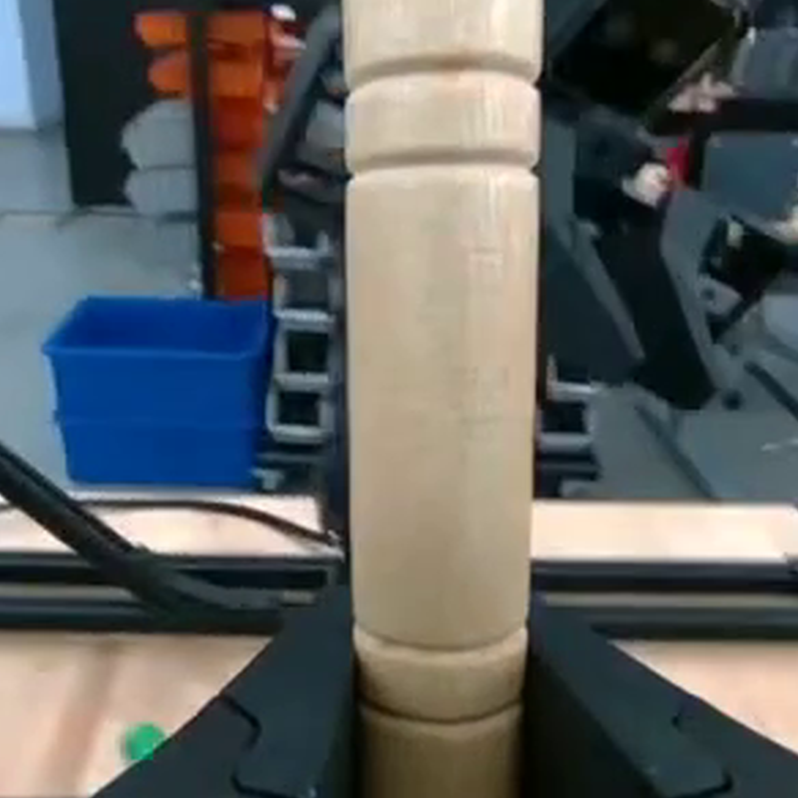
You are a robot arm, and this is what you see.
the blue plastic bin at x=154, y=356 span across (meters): 0.53
